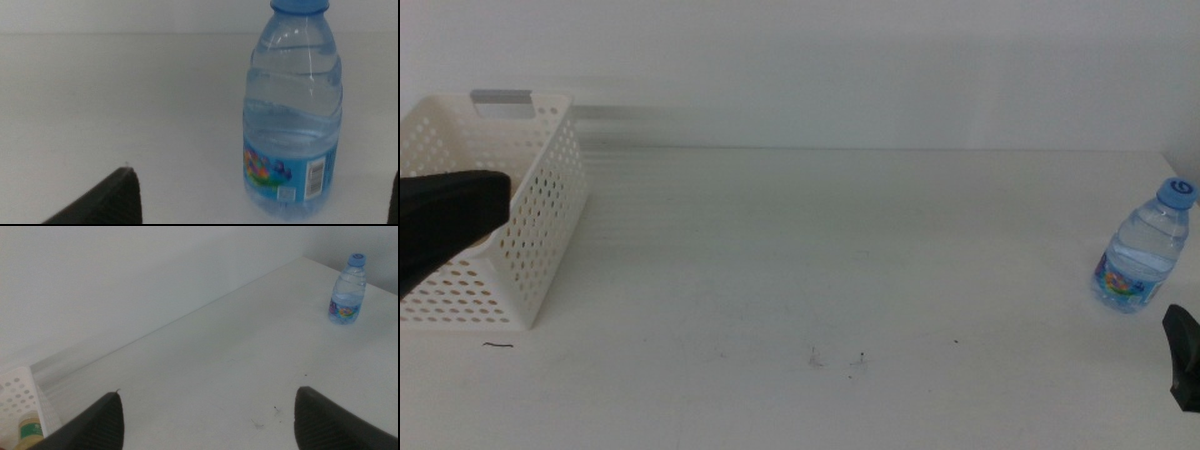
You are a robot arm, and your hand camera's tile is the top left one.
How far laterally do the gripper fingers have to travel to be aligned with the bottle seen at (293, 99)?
I need to move sideways to line up with the bottle seen at (293, 99), and the move is 2.4 cm right.

